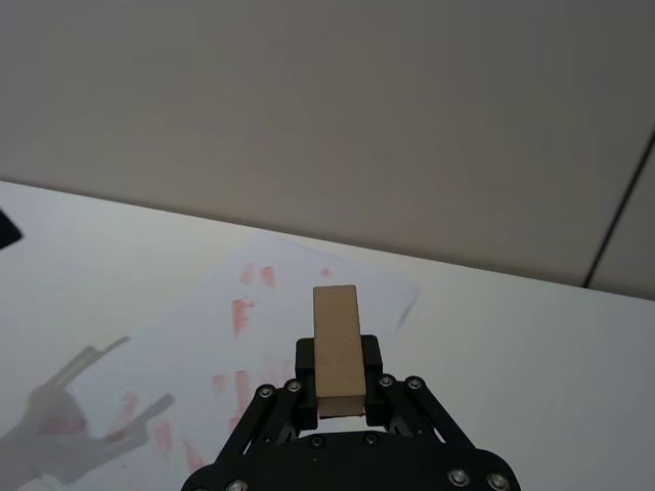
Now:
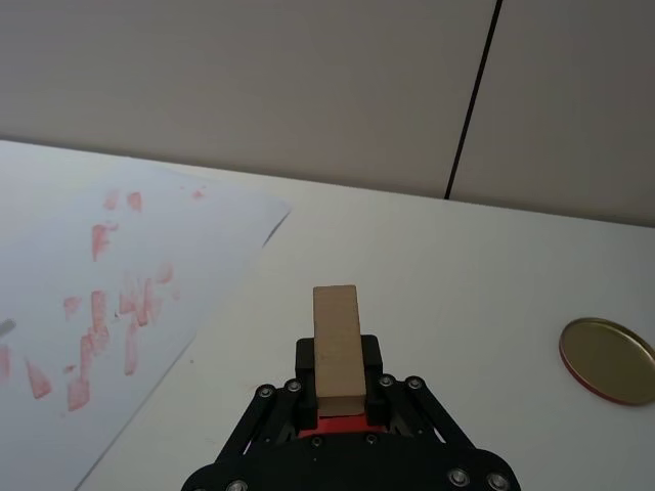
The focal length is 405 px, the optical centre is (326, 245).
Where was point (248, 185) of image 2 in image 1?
[373, 263]
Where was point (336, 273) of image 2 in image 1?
[473, 369]
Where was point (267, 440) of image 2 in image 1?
on the gripper
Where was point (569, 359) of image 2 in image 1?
out of view
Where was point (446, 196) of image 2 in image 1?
[584, 285]
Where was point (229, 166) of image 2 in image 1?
[353, 241]
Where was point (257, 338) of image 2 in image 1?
hidden
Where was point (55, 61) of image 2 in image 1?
[206, 148]
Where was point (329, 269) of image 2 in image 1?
[465, 363]
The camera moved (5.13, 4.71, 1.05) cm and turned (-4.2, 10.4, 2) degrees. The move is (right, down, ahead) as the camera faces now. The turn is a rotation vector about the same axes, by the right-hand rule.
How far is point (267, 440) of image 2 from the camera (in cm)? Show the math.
Match in image 1: it moves with the camera, so can't triangulate
Depth by eye ≈ 12.2 cm
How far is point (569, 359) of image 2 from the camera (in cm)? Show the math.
Match in image 1: out of view, so can't triangulate
Depth by eye ≈ 26.8 cm
